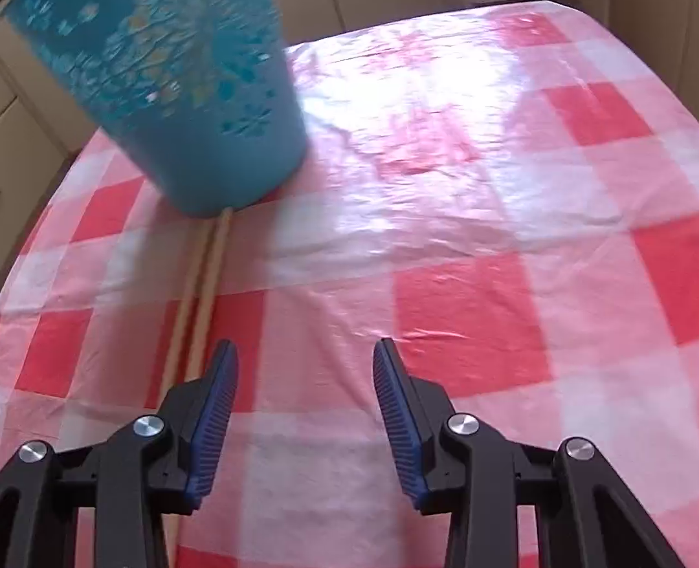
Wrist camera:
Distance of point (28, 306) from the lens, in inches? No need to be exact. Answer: Roughly 8 inches.
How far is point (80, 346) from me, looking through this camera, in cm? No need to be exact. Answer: Roughly 18 centimeters.
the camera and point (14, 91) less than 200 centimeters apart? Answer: Yes.
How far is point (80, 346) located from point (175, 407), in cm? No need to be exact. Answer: Roughly 14 centimeters.
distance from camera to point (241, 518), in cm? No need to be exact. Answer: Roughly 12 centimeters.
